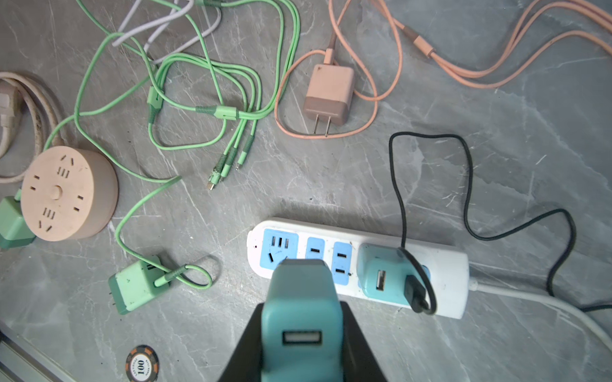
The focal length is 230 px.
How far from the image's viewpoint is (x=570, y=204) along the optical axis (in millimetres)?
205

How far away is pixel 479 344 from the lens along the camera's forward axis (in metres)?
0.210

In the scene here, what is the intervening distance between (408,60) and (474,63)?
6.2cm

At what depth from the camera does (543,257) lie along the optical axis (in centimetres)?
20.6

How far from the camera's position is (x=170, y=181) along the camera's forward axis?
0.850ft

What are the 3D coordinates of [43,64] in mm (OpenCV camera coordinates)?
(-357, -161, 301)

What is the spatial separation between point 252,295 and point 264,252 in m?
0.060

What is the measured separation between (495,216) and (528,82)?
0.122 meters

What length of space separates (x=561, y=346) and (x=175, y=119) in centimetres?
43.1

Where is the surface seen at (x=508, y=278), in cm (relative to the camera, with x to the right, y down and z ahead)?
(18.3, 7.3, 20.9)

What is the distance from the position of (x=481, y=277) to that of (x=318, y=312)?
0.705ft

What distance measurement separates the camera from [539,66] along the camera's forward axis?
21.3 centimetres

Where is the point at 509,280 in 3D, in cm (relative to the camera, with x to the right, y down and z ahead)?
(18.4, 7.5, 20.9)

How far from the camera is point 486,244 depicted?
0.698ft

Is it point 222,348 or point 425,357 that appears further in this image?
point 222,348

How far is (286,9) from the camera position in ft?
0.832

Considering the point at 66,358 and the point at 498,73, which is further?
the point at 66,358

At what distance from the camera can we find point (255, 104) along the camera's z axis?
25.3 cm

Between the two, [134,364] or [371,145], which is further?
[134,364]

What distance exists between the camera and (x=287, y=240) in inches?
8.30

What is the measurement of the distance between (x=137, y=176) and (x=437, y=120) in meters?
0.337
